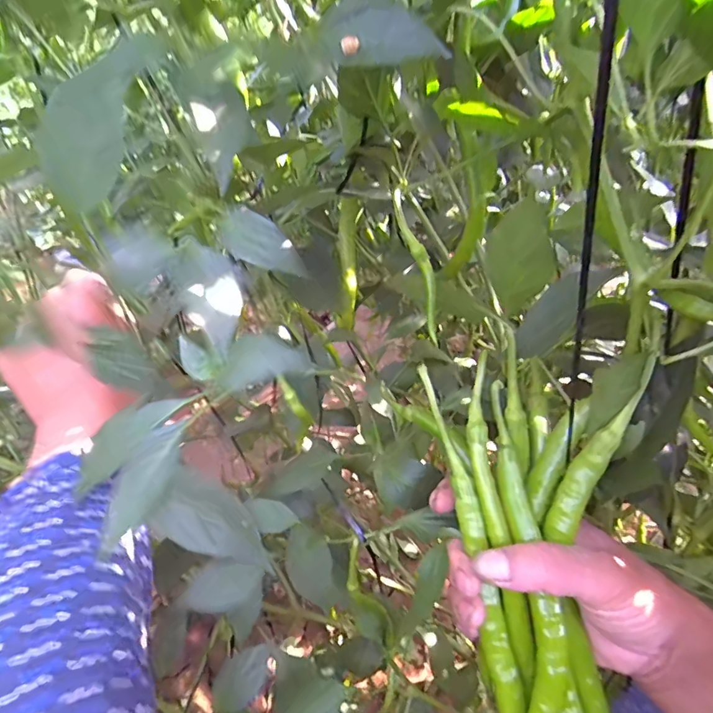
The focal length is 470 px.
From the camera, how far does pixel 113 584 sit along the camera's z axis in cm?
22.4

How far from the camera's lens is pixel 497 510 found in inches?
10.53

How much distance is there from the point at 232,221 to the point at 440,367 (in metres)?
0.31

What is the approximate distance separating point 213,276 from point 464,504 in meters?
0.18

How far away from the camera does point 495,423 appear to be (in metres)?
0.28

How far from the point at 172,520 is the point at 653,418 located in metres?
0.29

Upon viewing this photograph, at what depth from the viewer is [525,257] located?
271 mm

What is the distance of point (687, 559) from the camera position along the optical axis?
282 mm

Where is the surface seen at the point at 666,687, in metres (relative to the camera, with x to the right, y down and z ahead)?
(0.177, 0.189, 0.269)

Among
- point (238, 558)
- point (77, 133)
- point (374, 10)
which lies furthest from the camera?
point (238, 558)

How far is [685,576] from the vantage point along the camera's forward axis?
286 mm

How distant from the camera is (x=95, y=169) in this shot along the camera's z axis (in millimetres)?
228

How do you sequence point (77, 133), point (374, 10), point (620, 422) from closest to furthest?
point (374, 10) → point (77, 133) → point (620, 422)

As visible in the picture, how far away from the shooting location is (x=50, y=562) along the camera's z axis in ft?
0.70

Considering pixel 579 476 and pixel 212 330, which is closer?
pixel 212 330

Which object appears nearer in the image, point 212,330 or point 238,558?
point 212,330

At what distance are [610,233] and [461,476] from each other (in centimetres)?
14.8

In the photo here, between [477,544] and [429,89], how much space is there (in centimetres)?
27.9

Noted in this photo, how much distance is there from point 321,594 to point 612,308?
30.4 centimetres

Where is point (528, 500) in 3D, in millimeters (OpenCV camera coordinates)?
(99, 83, 271)

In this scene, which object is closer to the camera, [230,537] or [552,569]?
[552,569]

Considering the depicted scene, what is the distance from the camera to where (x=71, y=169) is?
227mm

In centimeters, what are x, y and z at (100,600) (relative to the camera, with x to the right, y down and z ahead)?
(-11.4, 10.9, 21.1)
